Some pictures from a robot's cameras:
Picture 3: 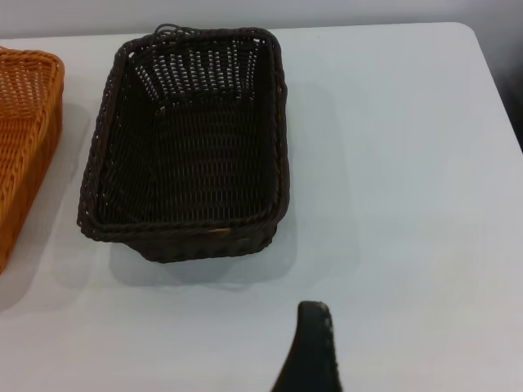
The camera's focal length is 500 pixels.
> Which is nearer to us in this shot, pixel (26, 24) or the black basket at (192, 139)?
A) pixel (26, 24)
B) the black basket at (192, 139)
B
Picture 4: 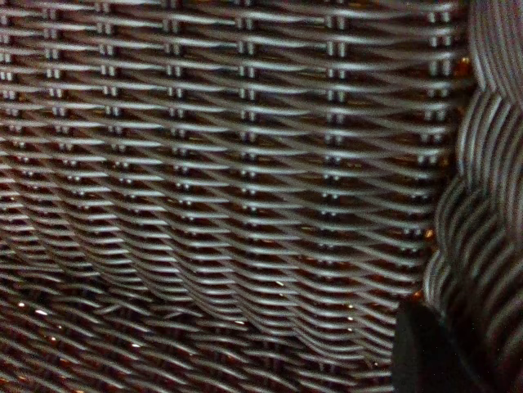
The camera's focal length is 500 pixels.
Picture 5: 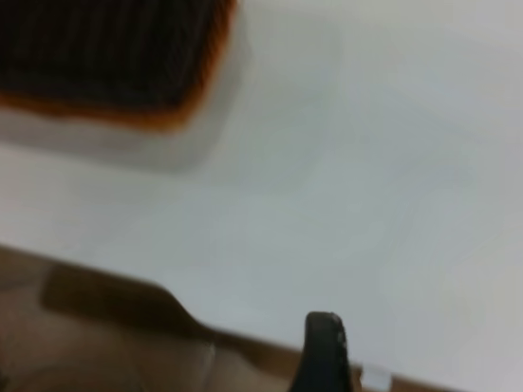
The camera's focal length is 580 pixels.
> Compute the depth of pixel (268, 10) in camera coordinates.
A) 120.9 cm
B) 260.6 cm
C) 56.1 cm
C
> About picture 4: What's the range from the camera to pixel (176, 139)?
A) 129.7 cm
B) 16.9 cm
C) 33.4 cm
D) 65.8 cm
B
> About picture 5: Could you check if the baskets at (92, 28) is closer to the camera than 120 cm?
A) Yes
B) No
A
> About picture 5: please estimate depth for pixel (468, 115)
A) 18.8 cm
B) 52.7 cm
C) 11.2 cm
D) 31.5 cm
B
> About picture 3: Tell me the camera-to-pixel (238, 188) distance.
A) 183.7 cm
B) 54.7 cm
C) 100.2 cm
B
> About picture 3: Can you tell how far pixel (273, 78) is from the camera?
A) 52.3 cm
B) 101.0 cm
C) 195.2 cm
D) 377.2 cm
A
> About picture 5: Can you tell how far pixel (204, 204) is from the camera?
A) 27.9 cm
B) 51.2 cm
B
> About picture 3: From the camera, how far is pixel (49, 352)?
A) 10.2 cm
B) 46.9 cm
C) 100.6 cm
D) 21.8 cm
B
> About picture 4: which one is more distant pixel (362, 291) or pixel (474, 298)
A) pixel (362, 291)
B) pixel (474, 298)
A
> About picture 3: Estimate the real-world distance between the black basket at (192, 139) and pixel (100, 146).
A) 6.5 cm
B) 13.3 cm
B
